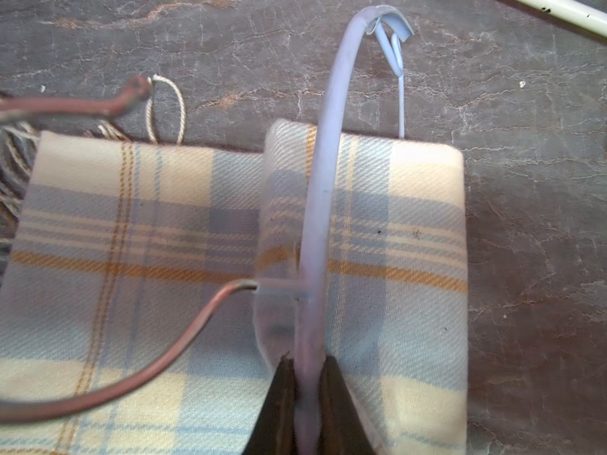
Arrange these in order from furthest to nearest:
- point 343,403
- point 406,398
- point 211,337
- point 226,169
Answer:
1. point 226,169
2. point 211,337
3. point 406,398
4. point 343,403

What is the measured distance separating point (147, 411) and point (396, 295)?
0.160 meters

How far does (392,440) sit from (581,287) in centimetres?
19.1

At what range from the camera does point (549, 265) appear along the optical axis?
0.201 metres

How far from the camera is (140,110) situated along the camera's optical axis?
0.217 m

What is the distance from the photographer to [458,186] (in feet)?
0.570

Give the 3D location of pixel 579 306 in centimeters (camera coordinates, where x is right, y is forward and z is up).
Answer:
(21.5, 19.5, -5.8)

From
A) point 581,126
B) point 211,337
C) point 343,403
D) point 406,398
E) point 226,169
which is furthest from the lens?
point 581,126

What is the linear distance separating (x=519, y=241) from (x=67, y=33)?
42.5cm

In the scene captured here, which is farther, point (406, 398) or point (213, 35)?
point (213, 35)

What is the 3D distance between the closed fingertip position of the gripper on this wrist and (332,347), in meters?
0.061

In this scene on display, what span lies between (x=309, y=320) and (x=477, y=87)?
0.265 m

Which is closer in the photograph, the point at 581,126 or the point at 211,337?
the point at 211,337

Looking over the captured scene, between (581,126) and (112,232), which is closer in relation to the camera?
(112,232)

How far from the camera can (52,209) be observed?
0.576ft

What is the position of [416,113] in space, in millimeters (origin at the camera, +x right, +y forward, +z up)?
(101, 226, 96)

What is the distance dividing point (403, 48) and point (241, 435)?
31.6 cm

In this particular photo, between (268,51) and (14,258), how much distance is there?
0.239 metres

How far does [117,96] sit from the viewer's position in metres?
0.219

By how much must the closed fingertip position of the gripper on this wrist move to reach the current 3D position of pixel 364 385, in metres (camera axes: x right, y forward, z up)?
(0.033, 0.048, -0.033)

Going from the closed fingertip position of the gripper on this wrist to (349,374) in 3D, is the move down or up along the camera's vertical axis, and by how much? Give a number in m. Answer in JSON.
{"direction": "down", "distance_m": 0.028}

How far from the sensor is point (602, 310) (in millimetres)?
194

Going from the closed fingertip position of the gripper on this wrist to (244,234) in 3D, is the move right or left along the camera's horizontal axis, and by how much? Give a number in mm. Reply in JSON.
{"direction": "left", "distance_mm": 43}

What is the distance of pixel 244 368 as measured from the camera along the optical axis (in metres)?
0.160

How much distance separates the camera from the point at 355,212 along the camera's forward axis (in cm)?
16.7

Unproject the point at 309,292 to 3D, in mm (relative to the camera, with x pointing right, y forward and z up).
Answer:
(2, 87, -21)

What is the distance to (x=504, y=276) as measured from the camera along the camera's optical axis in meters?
0.197
